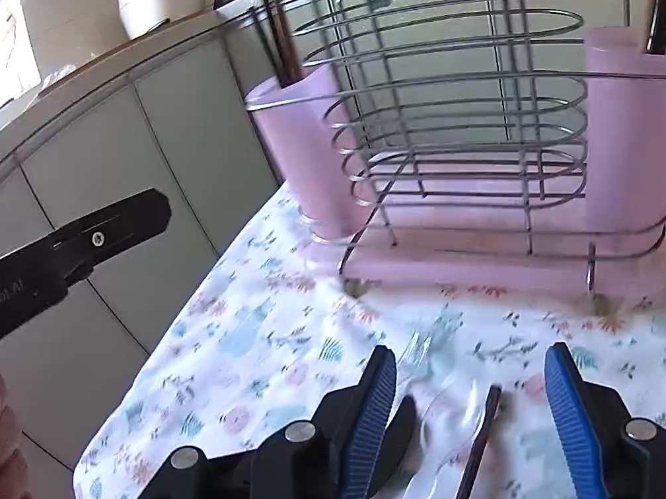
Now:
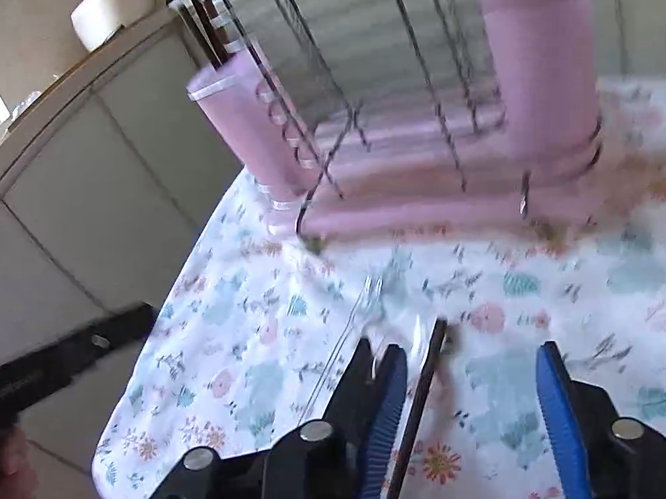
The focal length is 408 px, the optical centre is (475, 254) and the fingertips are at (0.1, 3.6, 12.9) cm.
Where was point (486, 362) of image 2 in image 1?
[542, 433]
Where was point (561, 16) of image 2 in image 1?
[658, 94]
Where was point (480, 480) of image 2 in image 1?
out of view
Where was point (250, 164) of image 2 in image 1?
[296, 192]
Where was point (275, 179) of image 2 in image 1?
[323, 213]
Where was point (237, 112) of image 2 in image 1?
[295, 133]
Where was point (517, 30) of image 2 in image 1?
[613, 101]
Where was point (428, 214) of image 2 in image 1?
[485, 275]
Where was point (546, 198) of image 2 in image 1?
[608, 273]
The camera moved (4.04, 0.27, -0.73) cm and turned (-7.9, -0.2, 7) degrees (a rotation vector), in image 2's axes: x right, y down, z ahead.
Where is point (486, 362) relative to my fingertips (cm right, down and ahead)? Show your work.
Match in image 1: (542, 433)
Lens distortion: too large to triangulate
Estimated depth ~ 22.2 cm
Right of the camera = (x - centre x) * depth / focal length = (486 - 475) * 22.2 / 408 = 0.6 cm
Down from the camera = (y - centre y) * depth / focal length = (362 - 254) * 22.2 / 408 = 5.9 cm
Offset = (right, down, depth) - fingertips = (0.6, 5.9, 22.2) - (0.1, 3.6, 12.9) = (0.5, 2.3, 9.3) cm
Between the fingers? no
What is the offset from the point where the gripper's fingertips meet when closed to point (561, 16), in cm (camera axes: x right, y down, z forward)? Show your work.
Match in image 1: (658, 94)
Lens distortion: too large to triangulate
Estimated depth ~ 16.5 cm
Right of the camera ~ 4.0 cm
Down from the camera ~ -11.1 cm
Offset = (right, down, depth) - fingertips = (4.0, -11.1, 16.5) - (0.1, 3.6, 12.9) = (3.9, -14.7, 3.6) cm
Between the fingers? no
